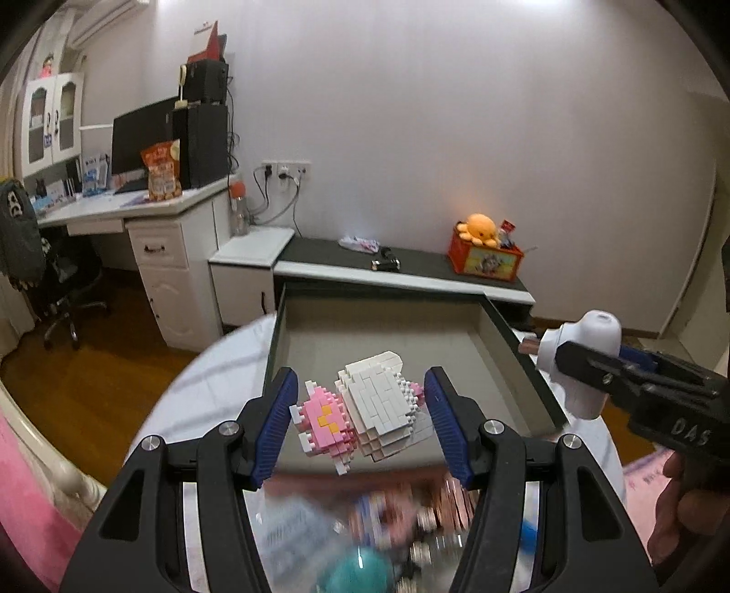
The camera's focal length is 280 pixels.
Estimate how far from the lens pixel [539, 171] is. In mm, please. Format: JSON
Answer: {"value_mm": 1123}
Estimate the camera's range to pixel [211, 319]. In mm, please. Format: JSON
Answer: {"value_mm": 1173}
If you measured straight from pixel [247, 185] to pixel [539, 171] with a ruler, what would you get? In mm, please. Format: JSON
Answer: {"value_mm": 1506}
